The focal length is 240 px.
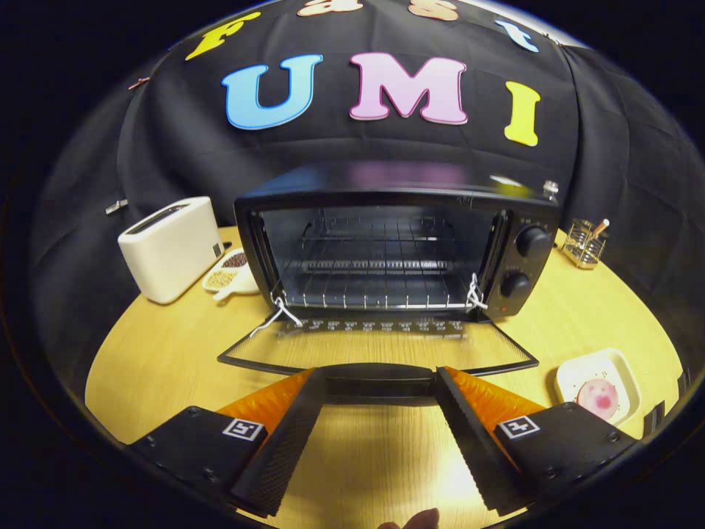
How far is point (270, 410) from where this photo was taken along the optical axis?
8.4 centimetres

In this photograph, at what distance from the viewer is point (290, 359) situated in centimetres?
26.0

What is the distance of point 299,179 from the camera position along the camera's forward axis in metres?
0.25

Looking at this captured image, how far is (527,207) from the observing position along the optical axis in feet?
0.60

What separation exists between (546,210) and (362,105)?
2.008 feet

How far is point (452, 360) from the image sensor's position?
0.24 meters

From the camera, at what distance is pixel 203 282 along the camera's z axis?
0.40m

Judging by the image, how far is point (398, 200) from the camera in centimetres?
19.4

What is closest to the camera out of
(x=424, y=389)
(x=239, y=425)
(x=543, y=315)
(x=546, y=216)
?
(x=239, y=425)

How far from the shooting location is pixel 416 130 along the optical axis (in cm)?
58.5

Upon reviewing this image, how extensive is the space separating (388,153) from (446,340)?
609 mm

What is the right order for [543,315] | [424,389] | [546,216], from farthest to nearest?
1. [543,315]
2. [546,216]
3. [424,389]

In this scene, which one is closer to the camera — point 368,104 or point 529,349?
point 529,349

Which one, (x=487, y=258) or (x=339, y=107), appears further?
(x=339, y=107)

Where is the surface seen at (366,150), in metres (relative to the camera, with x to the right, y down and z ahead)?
(0.031, -0.383, 0.631)

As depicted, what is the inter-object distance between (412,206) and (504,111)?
74.8 centimetres

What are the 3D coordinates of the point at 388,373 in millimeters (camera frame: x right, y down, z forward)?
(20, 77, 133)

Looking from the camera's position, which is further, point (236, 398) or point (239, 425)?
point (236, 398)

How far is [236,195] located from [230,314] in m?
0.53

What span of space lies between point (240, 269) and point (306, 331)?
0.692 ft

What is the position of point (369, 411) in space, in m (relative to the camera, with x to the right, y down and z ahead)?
(0.012, 0.166, 0.195)

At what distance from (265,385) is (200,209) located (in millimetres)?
384

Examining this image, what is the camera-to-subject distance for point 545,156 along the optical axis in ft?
1.92
